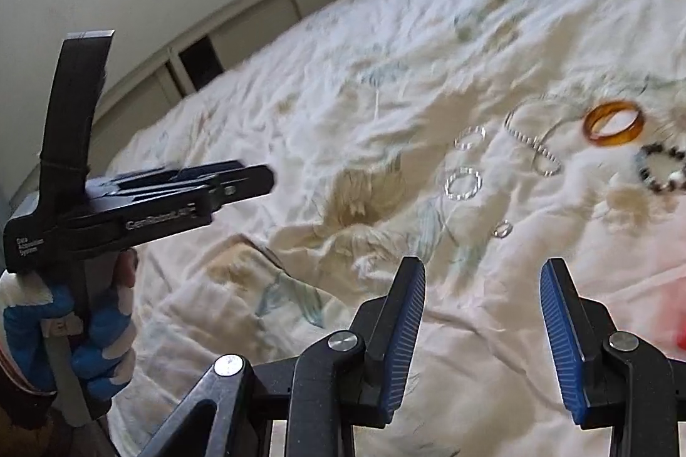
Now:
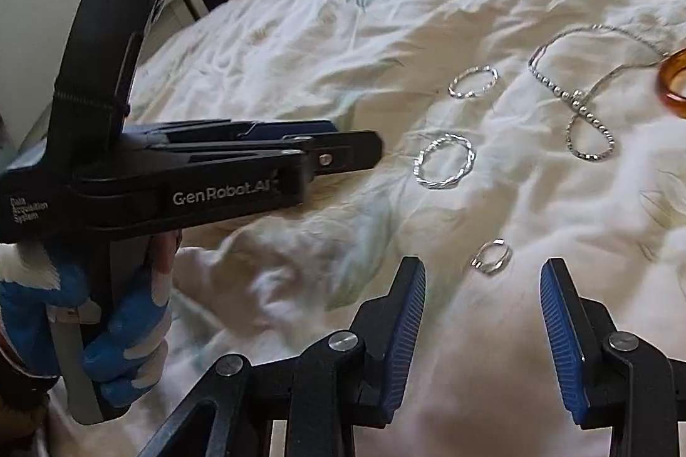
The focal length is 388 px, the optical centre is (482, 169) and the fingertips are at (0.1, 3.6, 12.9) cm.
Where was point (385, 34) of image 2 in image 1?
[403, 108]
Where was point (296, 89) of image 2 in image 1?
[348, 147]
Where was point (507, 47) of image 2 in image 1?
[488, 114]
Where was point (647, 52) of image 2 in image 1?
[576, 110]
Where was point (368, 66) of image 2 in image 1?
[403, 130]
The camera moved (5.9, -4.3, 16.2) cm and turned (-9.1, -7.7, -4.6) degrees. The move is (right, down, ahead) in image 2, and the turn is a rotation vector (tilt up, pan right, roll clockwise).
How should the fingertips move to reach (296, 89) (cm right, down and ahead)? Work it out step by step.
In image 1: (348, 147)
Lens distortion: too large to triangulate
Estimated depth ≈ 28.6 cm
Right of the camera ≈ -15.2 cm
Down from the camera ≈ -6.5 cm
From the fingertips = (right, down, depth) - fingertips = (-15.2, -6.5, 28.6) - (0.1, 3.6, 12.9) = (-15.3, -10.1, 15.7) cm
Between the fingers? no
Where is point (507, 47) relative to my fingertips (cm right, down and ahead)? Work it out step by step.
In image 1: (488, 114)
Lens distortion: small
With the camera's turn undone = (488, 114) rotated by (9.1, 7.7, 4.6) degrees = (549, 51)
Disparity in x = 549 - 507 = 42 px
Pixels from centre = 549 - 482 = 67 px
Depth = (focal length · move right - pixels from centre · move ahead) / disparity = (388 · 5.9 - 67 · 16.2) / 42 = (2289.2 - 1085.4) / 42 = 1203.8 / 42 = 28.7 cm
Right of the camera ≈ 1.9 cm
Down from the camera ≈ -9.3 cm
From the fingertips = (right, down, depth) - fingertips = (1.9, -9.3, 28.7) - (0.1, 3.6, 12.9) = (1.8, -12.9, 15.8) cm
Between the fingers? no
